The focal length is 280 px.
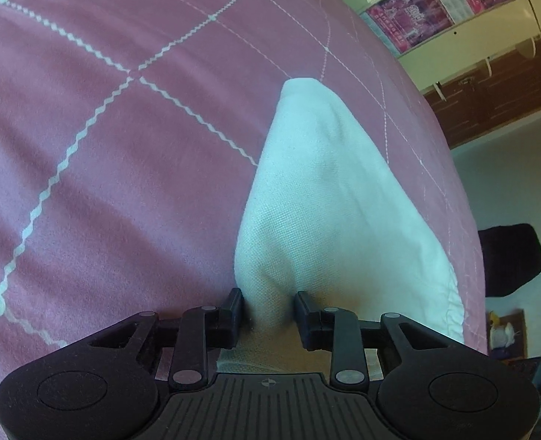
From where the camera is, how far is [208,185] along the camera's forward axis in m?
0.146

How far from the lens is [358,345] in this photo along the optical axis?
7.5cm

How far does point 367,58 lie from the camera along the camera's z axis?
512mm

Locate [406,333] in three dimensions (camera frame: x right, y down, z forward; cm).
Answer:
(4.8, 3.9, 8.2)

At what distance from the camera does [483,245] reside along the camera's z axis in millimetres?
1811

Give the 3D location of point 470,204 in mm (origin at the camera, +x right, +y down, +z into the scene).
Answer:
(2090, -186, 2353)

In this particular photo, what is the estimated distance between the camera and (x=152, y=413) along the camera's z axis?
4.5cm

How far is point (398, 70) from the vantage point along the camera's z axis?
0.904 metres

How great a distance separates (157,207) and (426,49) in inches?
80.12

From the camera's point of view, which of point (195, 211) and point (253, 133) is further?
point (253, 133)

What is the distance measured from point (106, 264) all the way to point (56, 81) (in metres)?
0.100

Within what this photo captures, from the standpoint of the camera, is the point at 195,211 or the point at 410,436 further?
the point at 195,211

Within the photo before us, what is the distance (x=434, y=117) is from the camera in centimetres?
113.1

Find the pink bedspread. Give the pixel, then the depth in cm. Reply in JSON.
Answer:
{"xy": [102, 167], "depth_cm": 10.7}

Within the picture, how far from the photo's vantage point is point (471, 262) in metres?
0.630

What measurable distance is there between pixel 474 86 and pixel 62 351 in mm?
3015

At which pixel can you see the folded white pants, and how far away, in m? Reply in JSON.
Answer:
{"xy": [328, 204], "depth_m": 0.185}

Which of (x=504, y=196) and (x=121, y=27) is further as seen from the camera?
(x=504, y=196)

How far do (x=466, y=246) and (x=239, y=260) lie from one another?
0.728m
